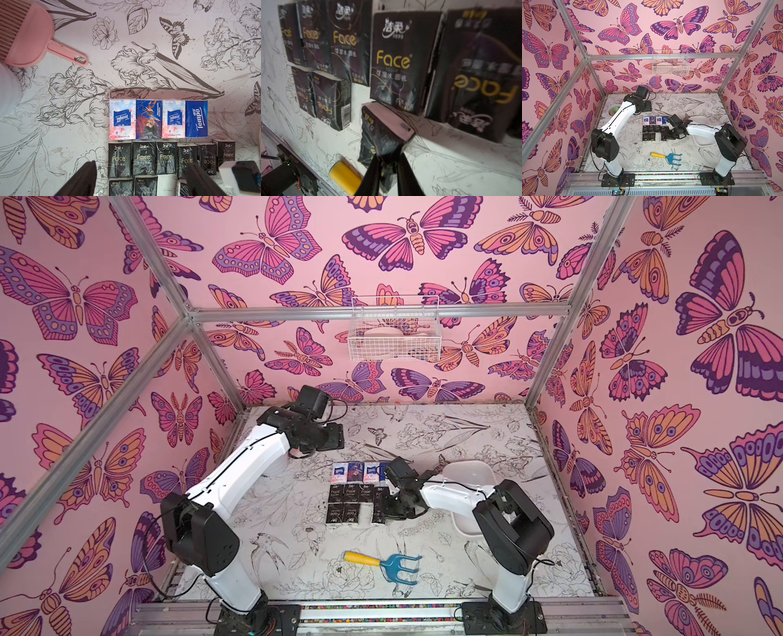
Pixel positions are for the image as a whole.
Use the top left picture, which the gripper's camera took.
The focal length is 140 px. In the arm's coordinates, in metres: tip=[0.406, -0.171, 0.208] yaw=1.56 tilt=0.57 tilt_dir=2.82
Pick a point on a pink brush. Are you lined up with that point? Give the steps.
Pink brush: at (19, 32)
Going straight down, the gripper lands at: (126, 128)
Offset right in the image ≈ -0.198 m
Offset up in the image ≈ 0.169 m
Image right, in the arm's axes = (cos(yaw), sin(yaw)) = (cos(1.56), sin(1.56)) = (0.011, 1.000)
Image up, in the arm's axes = (-sin(yaw), cos(yaw)) = (-1.000, 0.011)
Move = offset right × image right + offset up × image up = -0.198 × (0.011, 1.000) + 0.169 × (-1.000, 0.011) = (-0.171, -0.196) m
Goal = tip + move = (0.406, -0.171) + (-0.171, -0.196) = (0.235, -0.367) m
Length of the move = √((-0.171)² + (-0.196)²) = 0.260 m
Lined up (within 0.02 m)? 0.260 ≥ 0.02, so no
